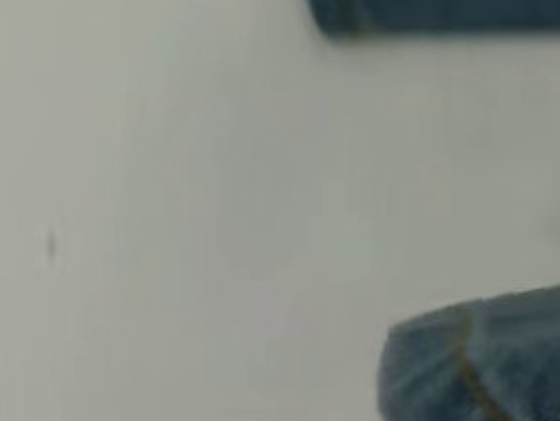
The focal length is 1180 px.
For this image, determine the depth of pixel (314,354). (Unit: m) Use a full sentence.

The camera is separated from pixel (314,354) by 0.338 m.

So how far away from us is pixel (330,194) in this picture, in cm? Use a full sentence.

In camera coordinates, pixel (330,194) has a depth of 34.1 cm.

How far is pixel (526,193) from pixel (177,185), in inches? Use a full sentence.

The real-world distance between pixel (526,193) and pixel (177,185) is approximately 4.6 in.

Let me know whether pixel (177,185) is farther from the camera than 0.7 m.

no

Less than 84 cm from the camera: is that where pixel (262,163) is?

yes

